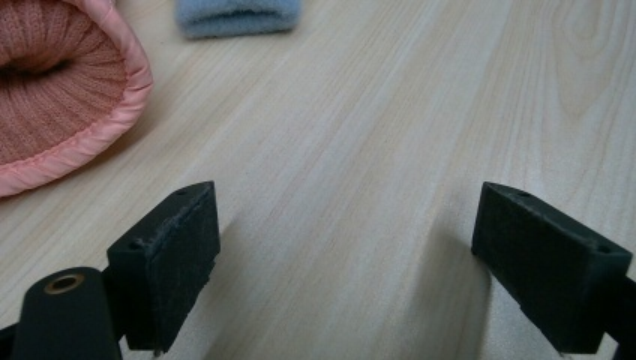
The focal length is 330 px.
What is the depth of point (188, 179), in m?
0.116
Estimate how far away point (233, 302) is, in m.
0.097
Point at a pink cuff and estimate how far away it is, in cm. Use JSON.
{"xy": [60, 90], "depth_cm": 10.1}
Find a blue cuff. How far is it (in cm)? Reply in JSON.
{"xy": [242, 17], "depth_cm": 14.3}
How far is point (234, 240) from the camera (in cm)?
10.6
